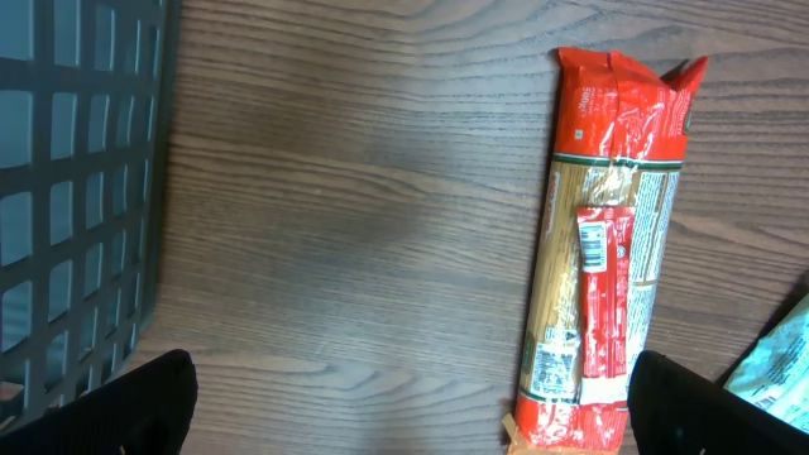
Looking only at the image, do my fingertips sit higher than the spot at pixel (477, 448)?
Yes.
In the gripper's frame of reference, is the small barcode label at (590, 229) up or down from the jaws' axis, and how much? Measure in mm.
You'd move 41 millimeters down.
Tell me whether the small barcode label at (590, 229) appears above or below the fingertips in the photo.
In the photo, the small barcode label at (590, 229) is above the fingertips.
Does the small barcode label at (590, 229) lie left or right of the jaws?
Right, no doubt.
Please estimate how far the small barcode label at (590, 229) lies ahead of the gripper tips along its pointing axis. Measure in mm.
It's 160 millimeters.
